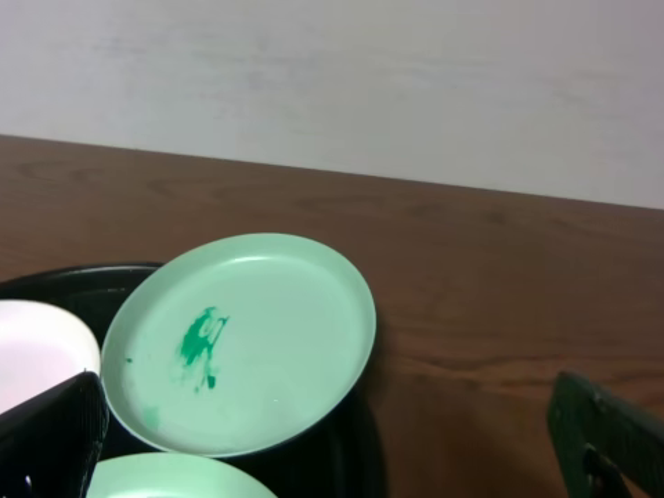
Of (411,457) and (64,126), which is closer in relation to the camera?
(411,457)

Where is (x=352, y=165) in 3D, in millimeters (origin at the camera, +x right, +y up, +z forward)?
(26, 111, 599)

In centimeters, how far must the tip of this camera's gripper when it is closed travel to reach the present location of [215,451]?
18.9

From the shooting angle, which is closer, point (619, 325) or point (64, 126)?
point (619, 325)

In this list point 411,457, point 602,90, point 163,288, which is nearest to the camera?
point 411,457

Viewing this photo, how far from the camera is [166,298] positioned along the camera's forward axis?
0.34 metres

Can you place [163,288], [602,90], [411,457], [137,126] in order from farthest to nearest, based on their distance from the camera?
[137,126] > [602,90] > [163,288] > [411,457]

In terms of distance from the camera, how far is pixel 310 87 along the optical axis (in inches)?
21.84

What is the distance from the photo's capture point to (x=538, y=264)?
44.1 centimetres

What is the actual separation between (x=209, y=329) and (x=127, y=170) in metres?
0.36

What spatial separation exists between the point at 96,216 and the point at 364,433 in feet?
1.26

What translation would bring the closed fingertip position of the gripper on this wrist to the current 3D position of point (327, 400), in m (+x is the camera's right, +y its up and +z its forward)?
(0.000, -0.057, 0.177)

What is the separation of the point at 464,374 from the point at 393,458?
88mm

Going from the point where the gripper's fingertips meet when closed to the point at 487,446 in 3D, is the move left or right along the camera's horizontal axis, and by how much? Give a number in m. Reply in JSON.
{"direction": "right", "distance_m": 0.098}

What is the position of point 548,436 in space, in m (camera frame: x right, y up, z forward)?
(0.136, -0.118, 0.284)

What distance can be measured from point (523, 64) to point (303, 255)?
33.6 cm

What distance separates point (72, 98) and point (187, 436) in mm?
574

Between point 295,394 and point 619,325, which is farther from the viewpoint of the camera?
point 619,325

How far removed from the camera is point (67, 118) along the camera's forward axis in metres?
0.65

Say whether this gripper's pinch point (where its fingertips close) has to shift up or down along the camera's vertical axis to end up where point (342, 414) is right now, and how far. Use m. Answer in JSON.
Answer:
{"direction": "down", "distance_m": 0.071}

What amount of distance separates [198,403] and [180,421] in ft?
0.05

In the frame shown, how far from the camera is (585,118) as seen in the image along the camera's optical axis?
19.99 inches

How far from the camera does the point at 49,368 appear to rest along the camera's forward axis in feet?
0.99

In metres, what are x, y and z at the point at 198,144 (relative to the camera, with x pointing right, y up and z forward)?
(-0.190, 0.148, 0.631)

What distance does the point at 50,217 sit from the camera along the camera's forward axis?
1.587ft

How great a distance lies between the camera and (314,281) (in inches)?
13.78

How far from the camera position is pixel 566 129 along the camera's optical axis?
51.9 centimetres
